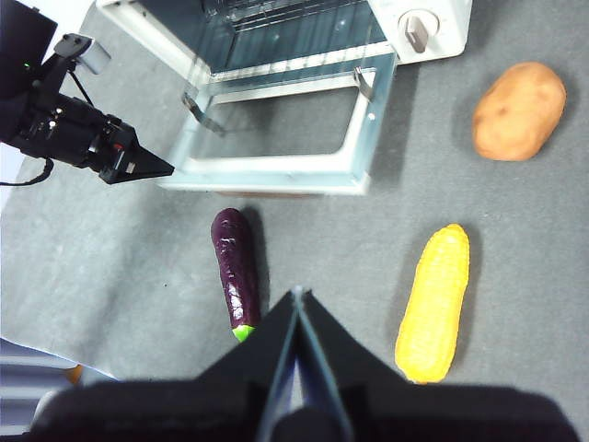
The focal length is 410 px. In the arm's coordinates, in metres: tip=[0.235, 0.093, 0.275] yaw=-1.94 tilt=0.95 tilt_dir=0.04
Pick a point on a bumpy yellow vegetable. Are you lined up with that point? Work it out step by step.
Bumpy yellow vegetable: at (428, 333)
Spot straight below the gripper: (443, 378)
Gap right in the image: about -0.005 m
Gap up in the image: about 0.031 m
Image right, in the arm's axes = (cos(yaw), sin(yaw)) = (cos(-1.94), sin(-1.94)) = (-0.361, -0.933)
Image up, in the arm's axes = (-sin(yaw), cos(yaw)) = (0.933, -0.361)
Move = gap right * image right + gap up * image up = -0.005 * (-0.361, -0.933) + 0.031 * (0.933, -0.361) = (0.031, -0.007) m
New position = tip + move = (0.235, 0.093) + (0.031, -0.007) = (0.266, 0.086) m
Distance to move = sqrt(0.031^2 + (-0.007)^2) = 0.032 m
Lined up (within 0.02 m)? 0.032 >= 0.02, so no
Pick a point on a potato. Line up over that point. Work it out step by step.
Potato: at (518, 112)
Spot straight below the gripper: (443, 378)
Gap right in the image: about 0.092 m
Gap up in the image: about 0.194 m
Image right, in the arm's axes = (cos(yaw), sin(yaw)) = (cos(-1.94), sin(-1.94)) = (-0.361, -0.933)
Image up, in the arm's axes = (-sin(yaw), cos(yaw)) = (0.933, -0.361)
Move = gap right * image right + gap up * image up = 0.092 * (-0.361, -0.933) + 0.194 * (0.933, -0.361) = (0.148, -0.156) m
New position = tip + move = (0.235, 0.093) + (0.148, -0.156) = (0.383, -0.063) m
Distance to move = sqrt(0.148^2 + (-0.156)^2) = 0.215 m
Lined up before moving (within 0.02 m)? 0.215 >= 0.02, so no
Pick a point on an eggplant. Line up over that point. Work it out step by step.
Eggplant: at (232, 237)
Spot straight below the gripper: (443, 378)
Gap right in the image: about -0.207 m
Gap up in the image: about 0.155 m
Image right, in the arm's axes = (cos(yaw), sin(yaw)) = (cos(-1.94), sin(-1.94)) = (-0.361, -0.933)
Image up, in the arm's axes = (-sin(yaw), cos(yaw)) = (0.933, -0.361)
Move = gap right * image right + gap up * image up = -0.207 * (-0.361, -0.933) + 0.155 * (0.933, -0.361) = (0.219, 0.137) m
New position = tip + move = (0.235, 0.093) + (0.219, 0.137) = (0.454, 0.230) m
Distance to move = sqrt(0.219^2 + 0.137^2) = 0.258 m
Lined up before moving (within 0.02 m)? 0.258 >= 0.02, so no
